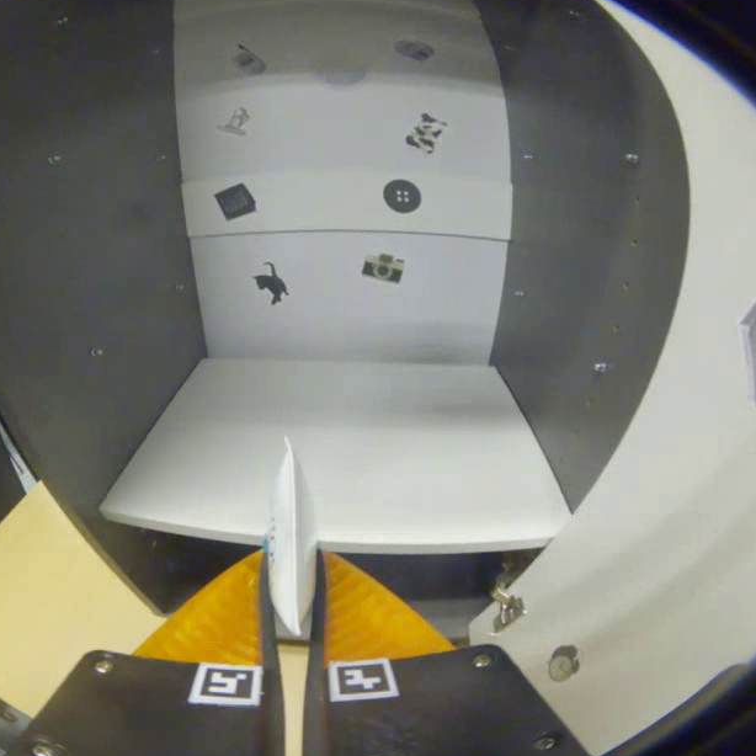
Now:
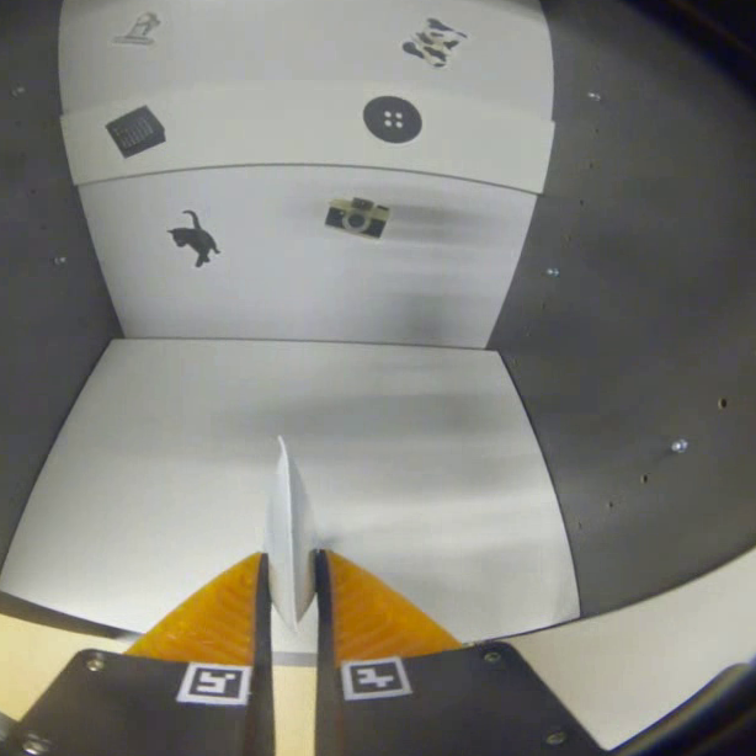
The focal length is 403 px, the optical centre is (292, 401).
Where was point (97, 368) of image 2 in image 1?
[191, 373]
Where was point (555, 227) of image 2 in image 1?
[519, 263]
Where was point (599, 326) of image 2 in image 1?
[548, 320]
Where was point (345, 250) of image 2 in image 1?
[376, 292]
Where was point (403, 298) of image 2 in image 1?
[418, 327]
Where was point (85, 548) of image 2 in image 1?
[182, 474]
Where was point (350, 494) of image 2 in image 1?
[382, 441]
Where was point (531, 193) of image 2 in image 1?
[502, 241]
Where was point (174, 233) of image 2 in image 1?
[257, 278]
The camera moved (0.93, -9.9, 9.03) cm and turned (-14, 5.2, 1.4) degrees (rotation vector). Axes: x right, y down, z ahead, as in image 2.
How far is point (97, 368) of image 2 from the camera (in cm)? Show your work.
In image 1: (191, 373)
Lens distortion: too large to triangulate
Depth: about 29.0 cm
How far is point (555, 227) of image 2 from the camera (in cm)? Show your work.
In image 1: (519, 263)
Lens distortion: too large to triangulate
Depth: about 20.1 cm
